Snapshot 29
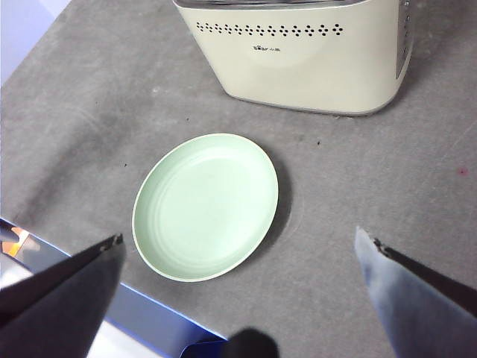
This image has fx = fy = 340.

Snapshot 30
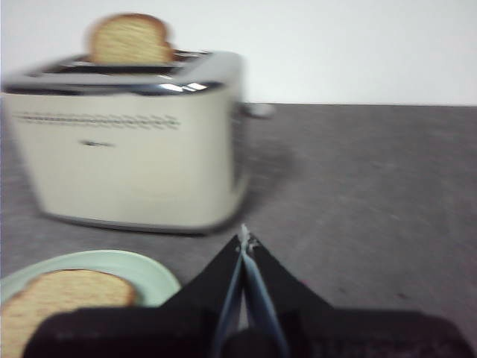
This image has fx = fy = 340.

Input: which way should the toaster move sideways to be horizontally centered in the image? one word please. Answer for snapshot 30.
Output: right
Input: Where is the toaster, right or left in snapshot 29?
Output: right
